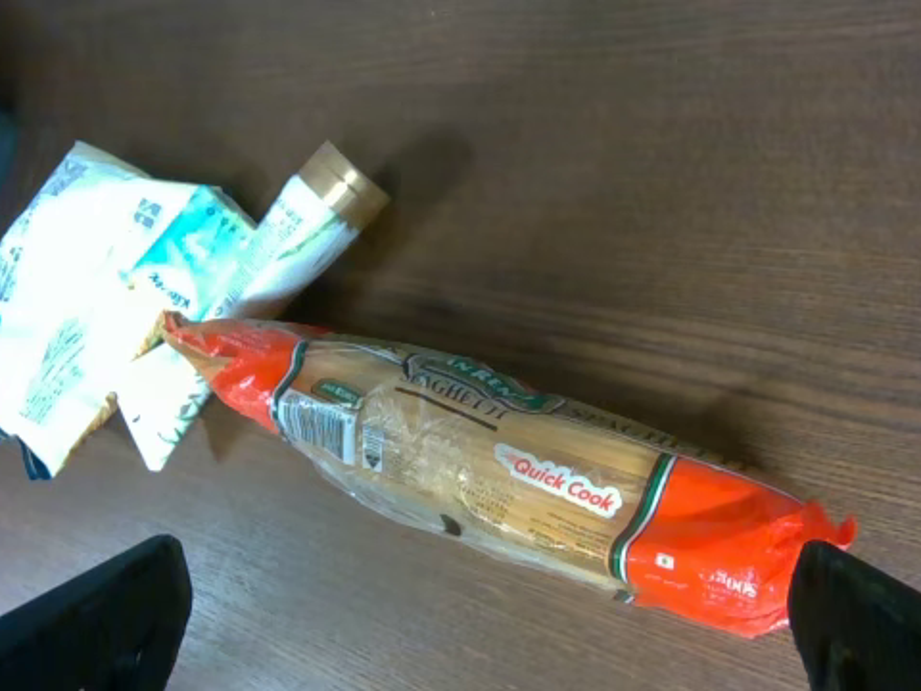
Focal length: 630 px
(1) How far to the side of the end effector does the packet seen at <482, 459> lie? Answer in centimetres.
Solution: Left 0.3 centimetres
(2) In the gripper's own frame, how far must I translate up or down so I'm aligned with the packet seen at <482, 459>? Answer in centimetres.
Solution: Down 7.0 centimetres
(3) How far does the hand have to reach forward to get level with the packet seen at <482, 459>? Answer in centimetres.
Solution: 12.9 centimetres
